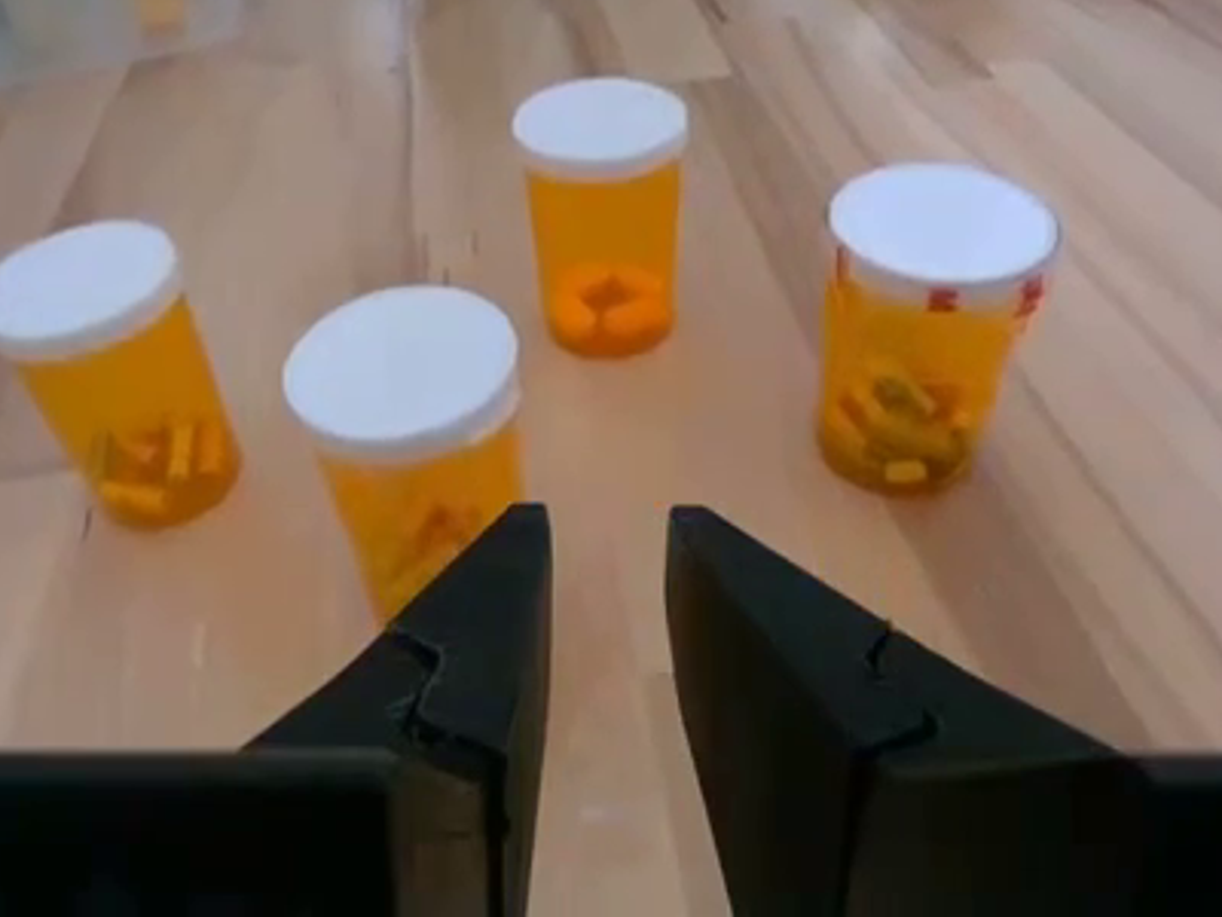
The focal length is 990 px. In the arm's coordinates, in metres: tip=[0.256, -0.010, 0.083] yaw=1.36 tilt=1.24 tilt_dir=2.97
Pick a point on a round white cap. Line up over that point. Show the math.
Round white cap: at (603, 126)
Going straight down, the gripper lands at: (634, 911)
Gap right in the picture ~ 0.008 m (as if seen from straight overhead; perspective puts the point's pixel left of the landing spot)
Gap up in the picture ~ 0.160 m
Picture right, in the arm's axes = (cos(yaw), sin(yaw)) = (cos(1.36), sin(1.36)) = (0.209, 0.978)
Picture up, in the arm's axes = (-sin(yaw), cos(yaw)) = (-0.978, 0.209)
Move = gap right * picture right + gap up * picture up = 0.008 * (0.209, 0.978) + 0.160 * (-0.978, 0.209) = (-0.155, 0.041) m
Goal = tip + move = (0.256, -0.010) + (-0.155, 0.041) = (0.101, 0.031) m
Length of the move = sqrt((-0.155)**2 + 0.041**2) = 0.160 m
Lined up already (within 0.02 m)? 0.160 >= 0.02, so no
